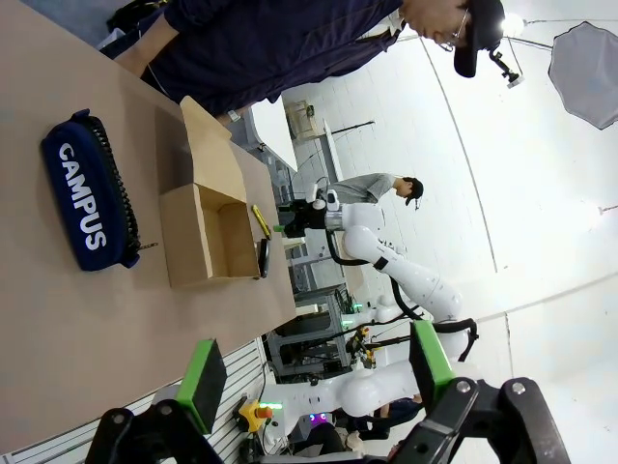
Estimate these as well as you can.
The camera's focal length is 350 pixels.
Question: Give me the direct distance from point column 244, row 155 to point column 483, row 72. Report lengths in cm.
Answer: Approx. 421.6 cm

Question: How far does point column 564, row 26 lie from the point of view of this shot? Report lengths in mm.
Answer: Approx. 3313 mm

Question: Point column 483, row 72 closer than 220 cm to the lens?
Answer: No

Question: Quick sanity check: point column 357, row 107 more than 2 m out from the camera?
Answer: Yes

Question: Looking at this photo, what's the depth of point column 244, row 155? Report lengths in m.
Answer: Approx. 1.133 m

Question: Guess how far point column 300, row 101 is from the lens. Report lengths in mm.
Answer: Approx. 4636 mm

